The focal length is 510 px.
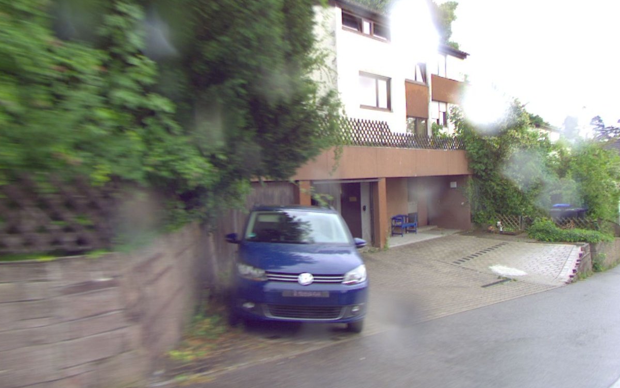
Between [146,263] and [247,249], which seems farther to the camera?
[247,249]

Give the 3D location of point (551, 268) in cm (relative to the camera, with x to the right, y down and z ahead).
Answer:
(701, 209, 1535)

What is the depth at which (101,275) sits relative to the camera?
377 cm

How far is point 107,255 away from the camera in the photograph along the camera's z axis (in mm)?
3803

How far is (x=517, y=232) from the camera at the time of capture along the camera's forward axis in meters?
20.2

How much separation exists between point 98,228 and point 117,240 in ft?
0.73

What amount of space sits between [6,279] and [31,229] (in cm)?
49

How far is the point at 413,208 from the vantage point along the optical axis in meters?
21.6

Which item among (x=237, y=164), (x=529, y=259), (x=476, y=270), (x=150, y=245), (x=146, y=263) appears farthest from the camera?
(x=529, y=259)

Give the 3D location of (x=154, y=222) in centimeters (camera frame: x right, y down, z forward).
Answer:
(-167, 29, 535)

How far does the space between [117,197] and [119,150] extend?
0.63 meters

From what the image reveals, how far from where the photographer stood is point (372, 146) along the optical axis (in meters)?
15.9

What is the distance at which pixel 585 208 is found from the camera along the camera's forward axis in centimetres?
2020

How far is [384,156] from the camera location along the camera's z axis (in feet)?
54.2

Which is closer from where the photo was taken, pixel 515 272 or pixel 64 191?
pixel 64 191

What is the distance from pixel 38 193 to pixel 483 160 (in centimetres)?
2082

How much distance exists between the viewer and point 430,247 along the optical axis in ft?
55.5

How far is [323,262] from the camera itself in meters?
6.06

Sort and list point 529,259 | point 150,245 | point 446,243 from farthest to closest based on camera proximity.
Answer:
1. point 446,243
2. point 529,259
3. point 150,245

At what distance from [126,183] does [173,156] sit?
0.56 metres

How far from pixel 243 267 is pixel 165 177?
5.74 feet

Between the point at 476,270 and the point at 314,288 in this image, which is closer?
the point at 314,288

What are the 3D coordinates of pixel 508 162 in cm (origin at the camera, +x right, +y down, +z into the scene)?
(839, -126, 2244)
